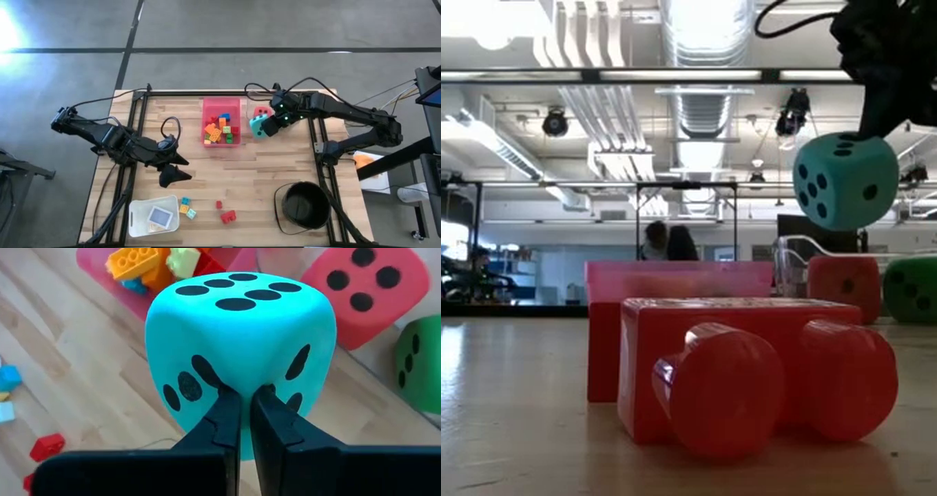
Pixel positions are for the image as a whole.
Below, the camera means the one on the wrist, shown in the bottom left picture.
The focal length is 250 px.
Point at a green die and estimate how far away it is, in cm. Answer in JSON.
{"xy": [436, 362], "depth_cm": 18.4}
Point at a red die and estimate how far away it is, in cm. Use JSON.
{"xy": [364, 286], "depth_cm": 19.6}
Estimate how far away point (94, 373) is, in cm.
37.4
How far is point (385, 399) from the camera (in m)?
0.26
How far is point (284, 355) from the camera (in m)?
0.11
